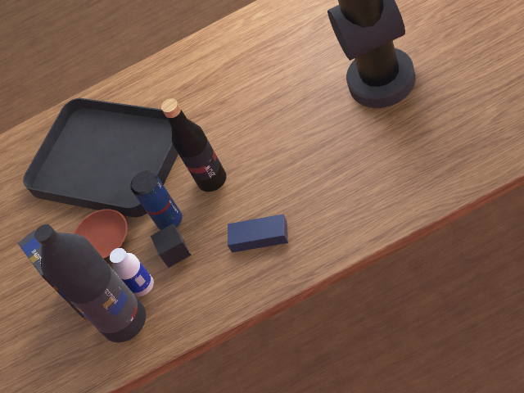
* **the surface at (419, 250) to the surface at (87, 201) depth separation:** 1.7 feet
* **the surface at (41, 233) depth value:** 4.7 feet
* **lens-to-bottle at pixel (194, 148) distance:** 5.5 feet
* **the can at pixel (155, 200) z-depth:** 5.5 feet
* **distance camera to the surface at (52, 196):** 6.1 feet
